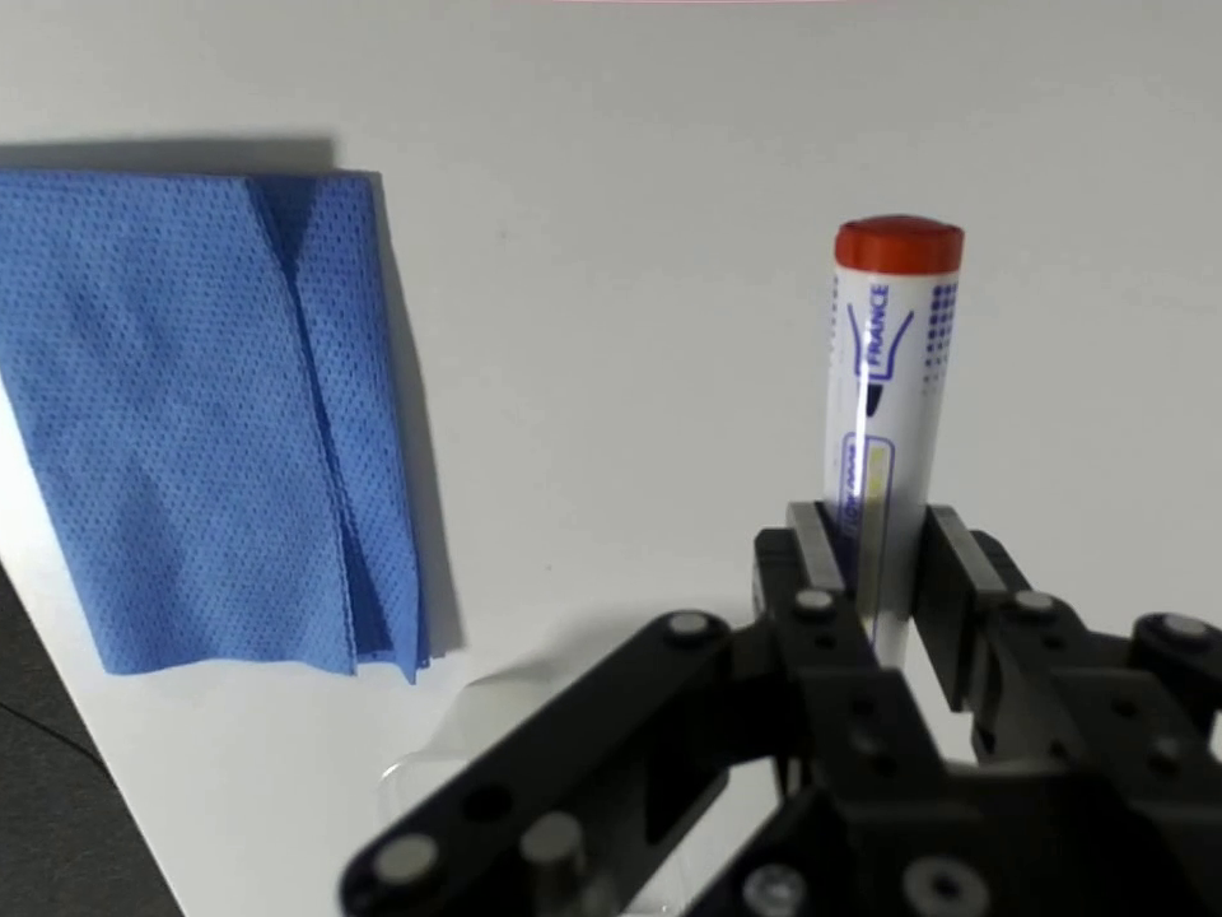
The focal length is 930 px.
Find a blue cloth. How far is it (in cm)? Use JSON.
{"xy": [180, 297], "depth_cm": 29.5}
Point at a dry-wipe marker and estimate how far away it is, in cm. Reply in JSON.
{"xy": [898, 252], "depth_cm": 13.5}
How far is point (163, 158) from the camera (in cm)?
28.7
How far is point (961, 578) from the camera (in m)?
0.140
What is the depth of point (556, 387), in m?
0.316
